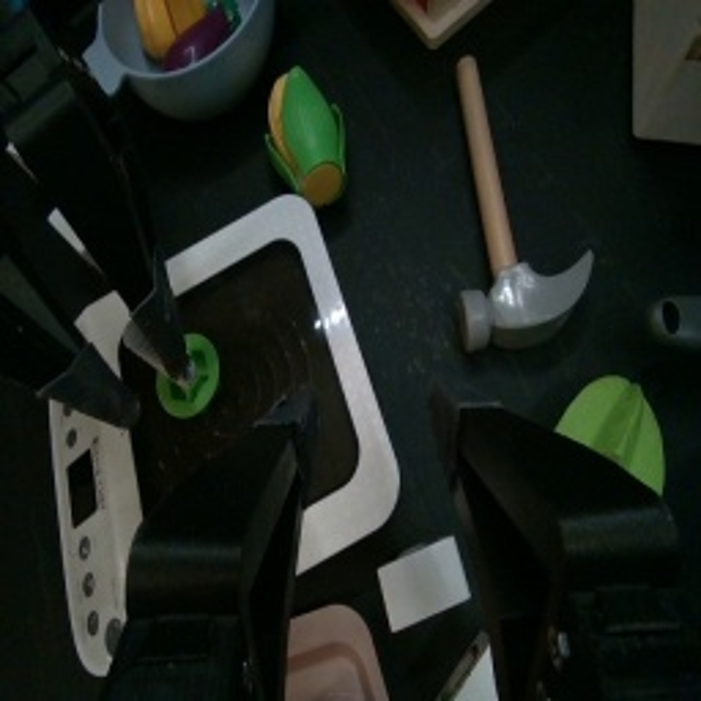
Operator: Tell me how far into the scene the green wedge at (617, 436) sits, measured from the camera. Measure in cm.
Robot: 19.7
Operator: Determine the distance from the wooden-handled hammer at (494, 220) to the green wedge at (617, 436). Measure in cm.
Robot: 10.8
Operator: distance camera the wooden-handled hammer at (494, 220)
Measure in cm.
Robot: 24.8
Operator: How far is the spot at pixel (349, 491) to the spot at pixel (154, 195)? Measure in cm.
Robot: 22.0
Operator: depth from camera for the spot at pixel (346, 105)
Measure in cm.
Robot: 30.4
